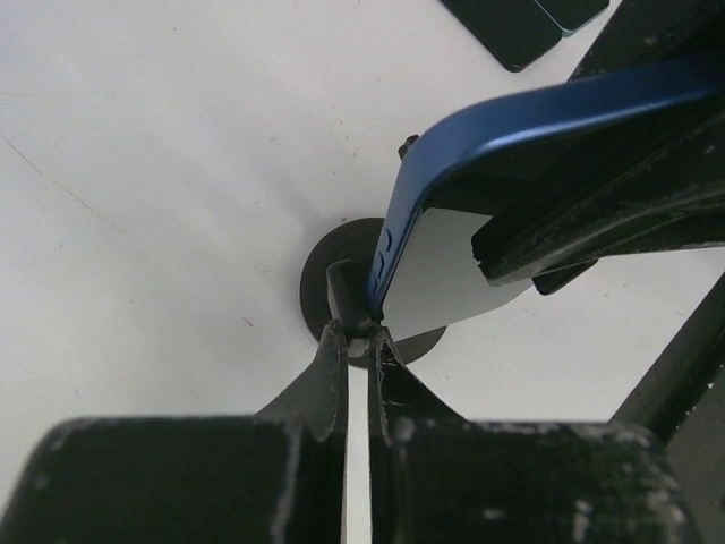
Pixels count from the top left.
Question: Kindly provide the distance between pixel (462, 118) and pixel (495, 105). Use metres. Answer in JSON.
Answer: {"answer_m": 0.006}

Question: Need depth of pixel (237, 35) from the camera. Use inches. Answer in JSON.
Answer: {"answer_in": 14.7}

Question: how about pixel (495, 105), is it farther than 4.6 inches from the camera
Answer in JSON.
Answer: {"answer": false}

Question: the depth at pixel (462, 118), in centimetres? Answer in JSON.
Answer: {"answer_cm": 7.0}

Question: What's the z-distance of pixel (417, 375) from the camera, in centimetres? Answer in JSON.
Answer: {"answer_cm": 32.2}

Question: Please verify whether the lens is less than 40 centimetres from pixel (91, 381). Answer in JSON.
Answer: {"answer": true}

